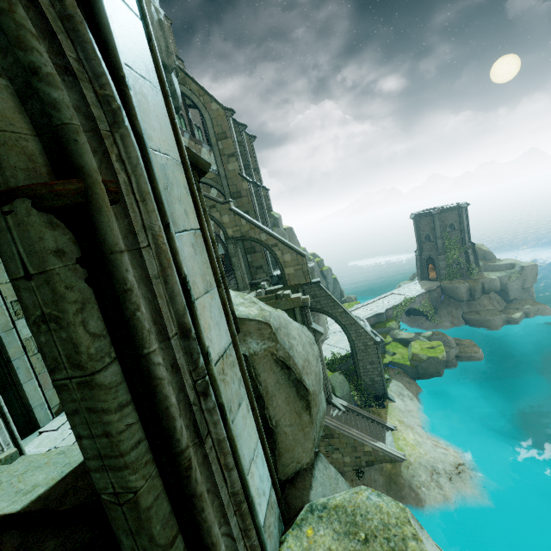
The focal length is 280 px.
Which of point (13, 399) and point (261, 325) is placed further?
point (13, 399)

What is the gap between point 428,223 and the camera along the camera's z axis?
38.0 meters

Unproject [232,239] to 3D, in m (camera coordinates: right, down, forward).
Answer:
(-3.51, -2.94, 22.69)

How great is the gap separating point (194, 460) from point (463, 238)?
44.0m

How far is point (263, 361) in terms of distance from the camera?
3.10m

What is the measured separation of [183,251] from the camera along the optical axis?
185cm

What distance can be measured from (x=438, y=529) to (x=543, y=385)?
22.2 meters

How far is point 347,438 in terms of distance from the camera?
18.0m

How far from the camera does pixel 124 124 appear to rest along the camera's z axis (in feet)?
4.96

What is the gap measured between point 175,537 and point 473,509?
2175 cm

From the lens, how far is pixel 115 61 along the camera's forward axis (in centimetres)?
151

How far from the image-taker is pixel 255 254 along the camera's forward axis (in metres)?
27.1

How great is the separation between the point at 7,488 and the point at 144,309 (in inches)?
170

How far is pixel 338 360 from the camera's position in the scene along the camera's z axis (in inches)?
959

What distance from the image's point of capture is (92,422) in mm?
1446

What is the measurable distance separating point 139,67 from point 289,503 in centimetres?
396

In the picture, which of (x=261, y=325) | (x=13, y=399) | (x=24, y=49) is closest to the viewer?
(x=24, y=49)

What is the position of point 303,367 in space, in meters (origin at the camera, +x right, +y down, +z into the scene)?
(0.35, 1.14, 3.43)

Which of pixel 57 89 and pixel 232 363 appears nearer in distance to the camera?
pixel 57 89

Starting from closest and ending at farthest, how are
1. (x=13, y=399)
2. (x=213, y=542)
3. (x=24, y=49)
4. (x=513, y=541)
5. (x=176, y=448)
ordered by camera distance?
(x=24, y=49) < (x=176, y=448) < (x=213, y=542) < (x=13, y=399) < (x=513, y=541)

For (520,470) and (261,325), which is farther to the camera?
(520,470)

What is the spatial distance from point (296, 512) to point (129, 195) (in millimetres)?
3297

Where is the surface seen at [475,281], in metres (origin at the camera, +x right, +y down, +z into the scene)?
(25.97, 0.84, 35.75)
